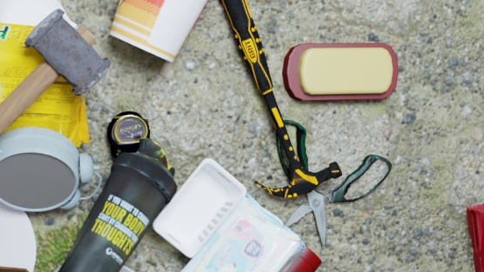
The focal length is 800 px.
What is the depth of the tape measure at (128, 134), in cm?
112.9
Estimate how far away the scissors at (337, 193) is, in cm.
120.9
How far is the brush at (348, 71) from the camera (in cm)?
117.8
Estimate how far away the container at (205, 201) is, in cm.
115.2
